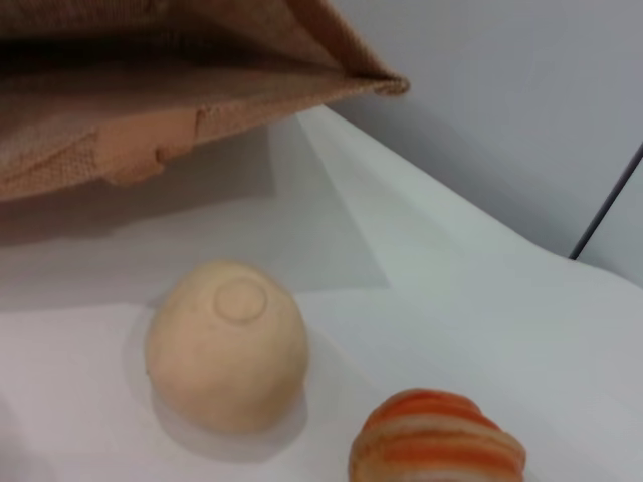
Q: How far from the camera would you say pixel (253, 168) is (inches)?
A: About 14.9 inches.
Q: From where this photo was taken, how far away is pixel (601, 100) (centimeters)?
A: Looks like 33.7 centimeters.
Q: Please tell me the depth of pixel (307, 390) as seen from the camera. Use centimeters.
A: That's 25.7 centimeters.
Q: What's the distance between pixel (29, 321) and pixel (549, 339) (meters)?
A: approx 0.245 meters
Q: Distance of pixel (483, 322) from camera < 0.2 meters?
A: nope
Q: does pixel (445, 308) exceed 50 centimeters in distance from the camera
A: nope
